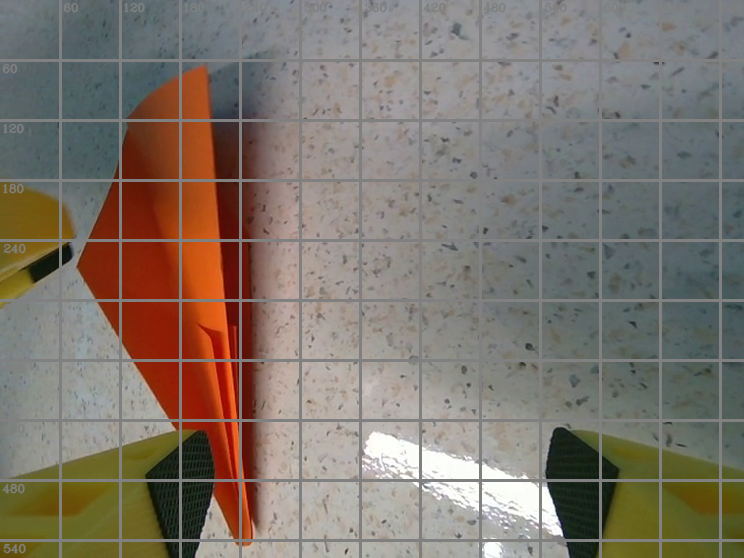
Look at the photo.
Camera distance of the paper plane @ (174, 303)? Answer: 20.0 centimeters, roughly.
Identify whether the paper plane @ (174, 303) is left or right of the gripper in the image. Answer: Easy: left.
